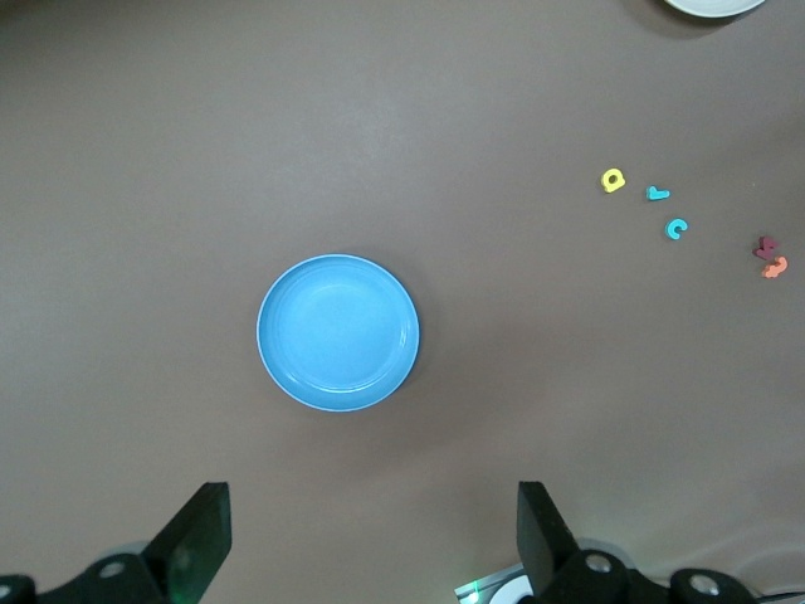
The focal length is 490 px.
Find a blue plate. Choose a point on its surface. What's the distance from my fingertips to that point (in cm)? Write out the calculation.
Where the fingertips would meet: pixel (375, 491), depth: about 16.4 cm
Blue plate: pixel (336, 320), depth: about 61.1 cm
Ahead = object depth - fingertip depth = 61.1 - 16.4 = 44.7 cm
Right of the fingertips: about -7.7 cm
Down from the fingertips: about -4.6 cm
Total distance = sqrt(ahead^2 + right^2 + down^2) = sqrt(44.7^2 + (-7.7)^2 + (-4.6)^2) = 45.6 cm
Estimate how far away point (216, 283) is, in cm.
60.3
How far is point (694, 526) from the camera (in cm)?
68.9
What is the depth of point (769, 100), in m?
0.581
